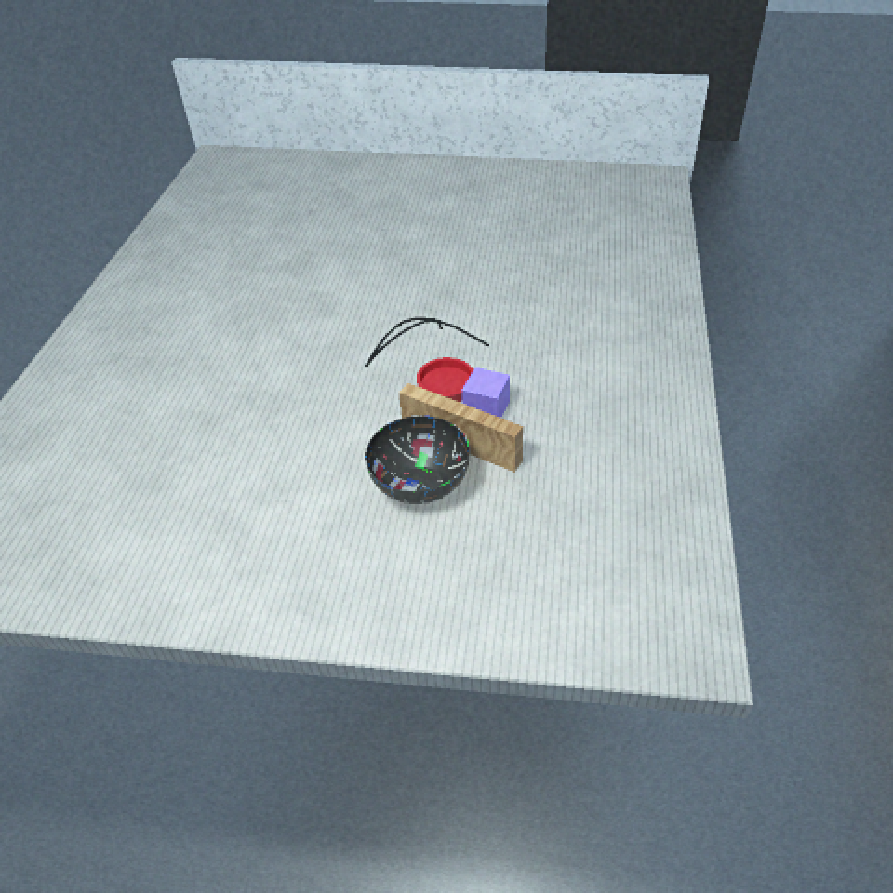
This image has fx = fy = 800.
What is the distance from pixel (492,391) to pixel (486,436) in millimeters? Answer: Approximately 73 mm
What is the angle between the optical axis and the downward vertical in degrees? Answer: Approximately 44°
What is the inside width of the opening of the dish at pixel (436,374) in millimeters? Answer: Approximately 66 mm
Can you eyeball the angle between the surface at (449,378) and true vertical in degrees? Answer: Approximately 90°
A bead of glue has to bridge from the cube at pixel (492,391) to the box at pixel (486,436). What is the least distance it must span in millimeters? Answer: Approximately 33 mm
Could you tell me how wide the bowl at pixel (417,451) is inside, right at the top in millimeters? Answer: Approximately 113 mm
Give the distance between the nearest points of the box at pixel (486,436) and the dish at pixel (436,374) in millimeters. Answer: Approximately 35 mm
